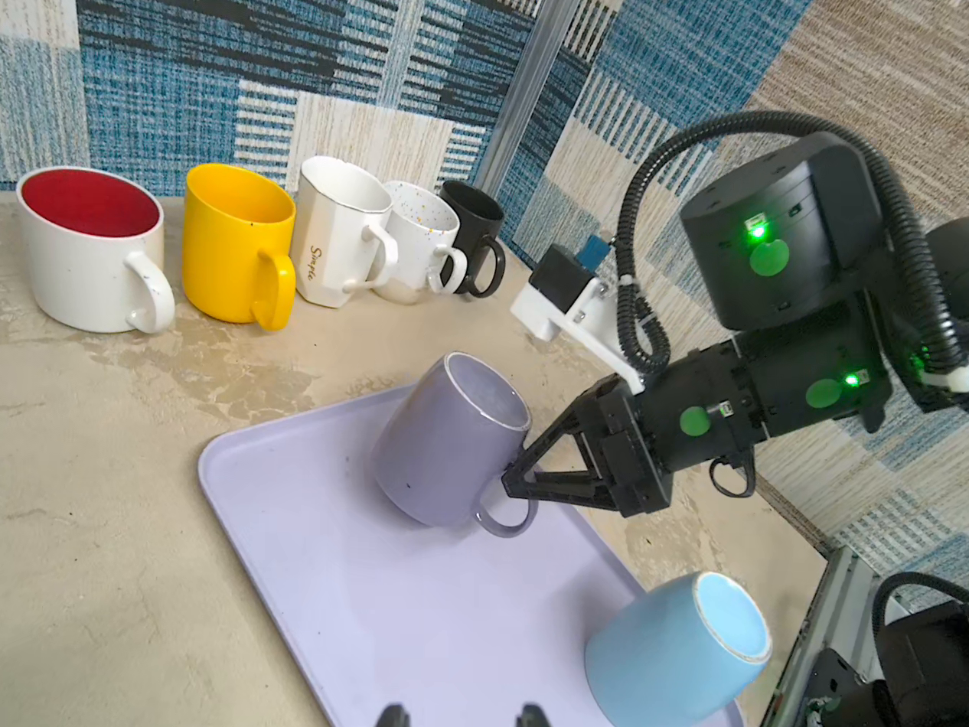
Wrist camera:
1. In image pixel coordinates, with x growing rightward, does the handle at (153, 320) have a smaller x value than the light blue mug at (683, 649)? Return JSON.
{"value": "yes"}
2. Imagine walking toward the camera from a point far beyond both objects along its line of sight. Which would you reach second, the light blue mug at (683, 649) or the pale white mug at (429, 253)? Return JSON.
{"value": "the light blue mug"}
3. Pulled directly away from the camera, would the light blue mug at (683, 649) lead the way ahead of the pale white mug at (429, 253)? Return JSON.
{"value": "no"}
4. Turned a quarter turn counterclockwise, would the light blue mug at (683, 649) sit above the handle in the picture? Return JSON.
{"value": "yes"}
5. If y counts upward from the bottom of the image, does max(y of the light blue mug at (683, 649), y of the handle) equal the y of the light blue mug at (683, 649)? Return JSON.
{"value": "no"}
